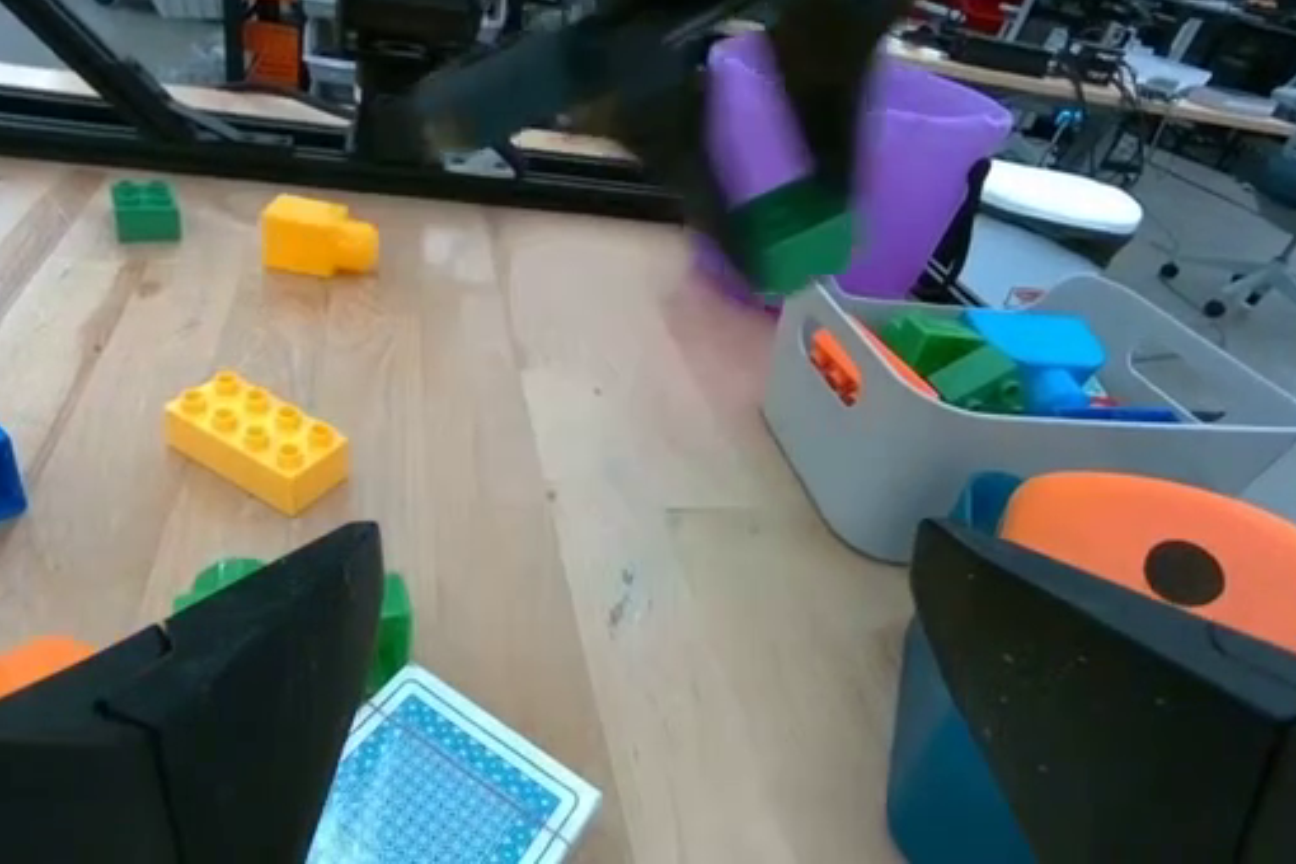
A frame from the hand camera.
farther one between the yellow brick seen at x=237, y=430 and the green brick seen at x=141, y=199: The green brick.
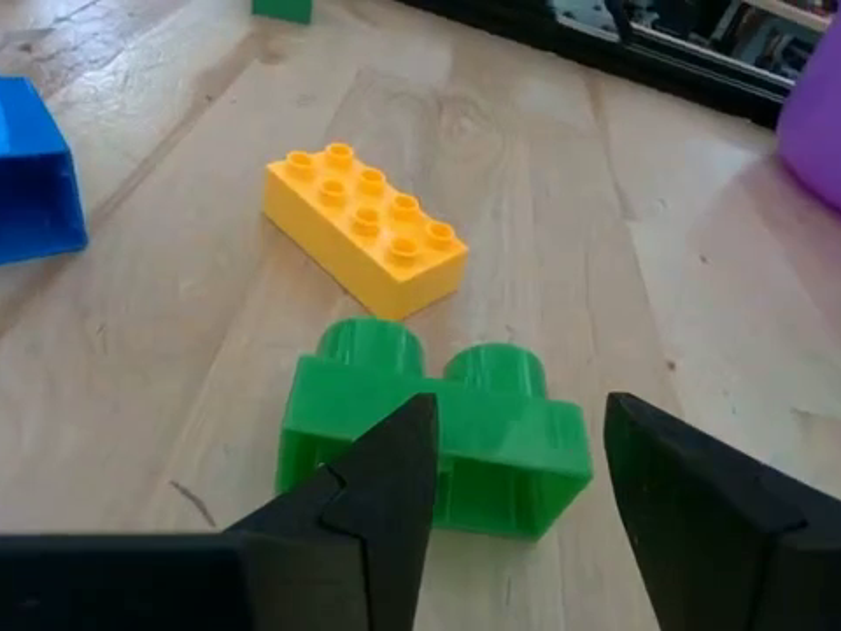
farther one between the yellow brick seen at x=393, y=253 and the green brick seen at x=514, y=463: The yellow brick.
